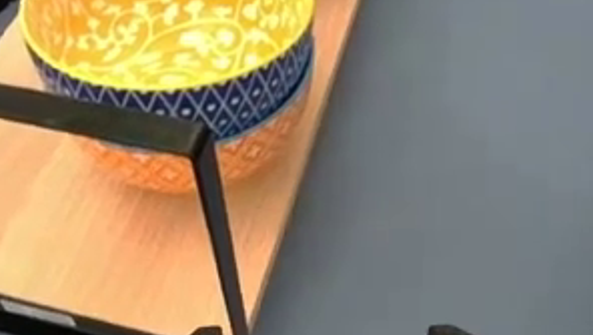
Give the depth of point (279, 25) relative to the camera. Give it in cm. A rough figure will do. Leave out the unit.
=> 30
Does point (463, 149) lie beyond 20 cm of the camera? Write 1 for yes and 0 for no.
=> 1
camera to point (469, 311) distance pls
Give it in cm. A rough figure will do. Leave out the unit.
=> 32
